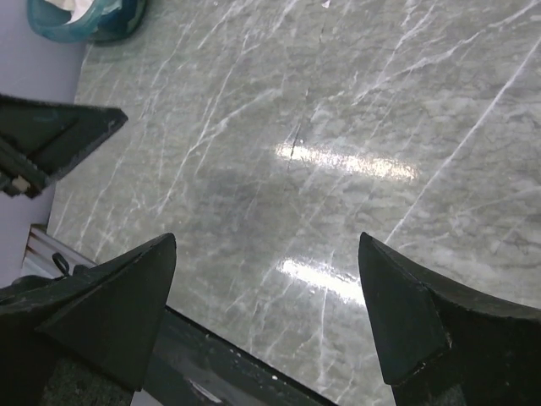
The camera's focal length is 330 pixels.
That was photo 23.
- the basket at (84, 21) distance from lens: 482 mm.
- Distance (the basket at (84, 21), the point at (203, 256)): 386 mm.
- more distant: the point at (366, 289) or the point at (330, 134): The point at (330, 134).
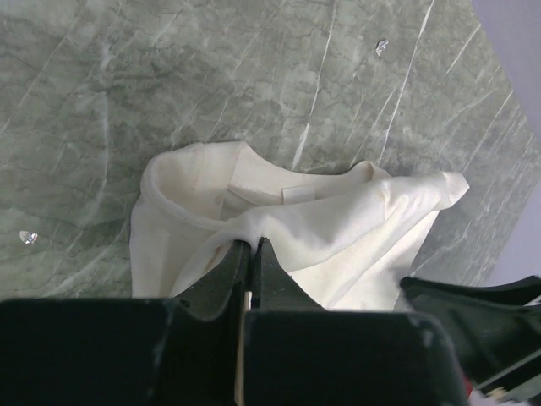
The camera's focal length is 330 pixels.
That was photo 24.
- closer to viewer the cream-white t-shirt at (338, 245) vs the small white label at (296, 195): The cream-white t-shirt.
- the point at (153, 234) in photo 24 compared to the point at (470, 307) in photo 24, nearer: The point at (153, 234) in photo 24.
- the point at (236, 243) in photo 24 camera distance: 133 mm.
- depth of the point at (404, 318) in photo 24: 33 mm.
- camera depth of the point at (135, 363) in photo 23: 108 mm.
